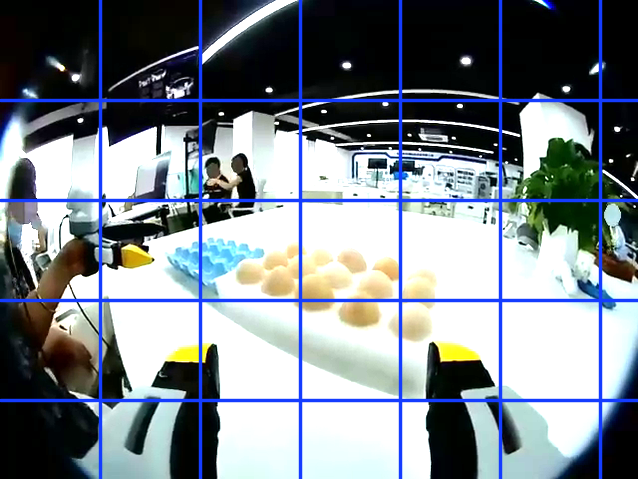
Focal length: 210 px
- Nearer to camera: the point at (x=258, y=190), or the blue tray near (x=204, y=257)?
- the blue tray near (x=204, y=257)
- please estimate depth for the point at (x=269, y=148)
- roughly 468 centimeters
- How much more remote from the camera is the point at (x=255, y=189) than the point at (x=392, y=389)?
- roughly 230 centimeters
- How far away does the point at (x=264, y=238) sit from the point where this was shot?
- roughly 61 centimeters
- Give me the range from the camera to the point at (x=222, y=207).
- roughly 255 centimeters
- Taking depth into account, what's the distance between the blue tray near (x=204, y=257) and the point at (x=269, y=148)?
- roughly 511 centimeters
